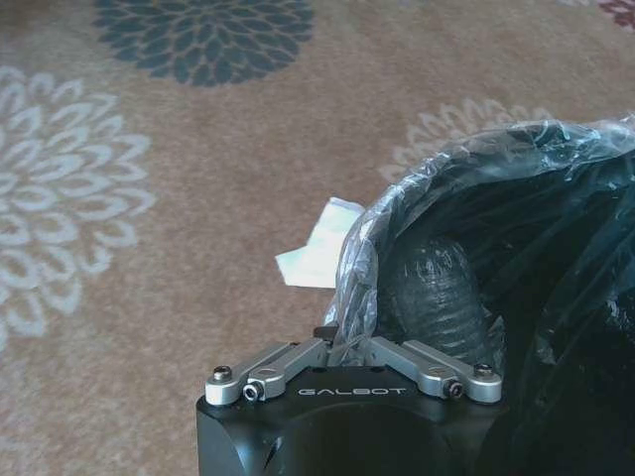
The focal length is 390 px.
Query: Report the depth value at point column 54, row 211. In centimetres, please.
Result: Its depth is about 48.4 cm.
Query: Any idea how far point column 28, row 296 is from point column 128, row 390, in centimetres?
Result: 16.2 cm
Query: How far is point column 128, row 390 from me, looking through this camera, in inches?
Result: Somewhere near 16.0 in.
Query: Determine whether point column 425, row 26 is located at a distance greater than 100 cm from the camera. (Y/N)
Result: N
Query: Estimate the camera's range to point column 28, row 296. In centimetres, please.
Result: 43.6 cm, roughly.
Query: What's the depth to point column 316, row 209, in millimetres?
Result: Looks like 530 mm.
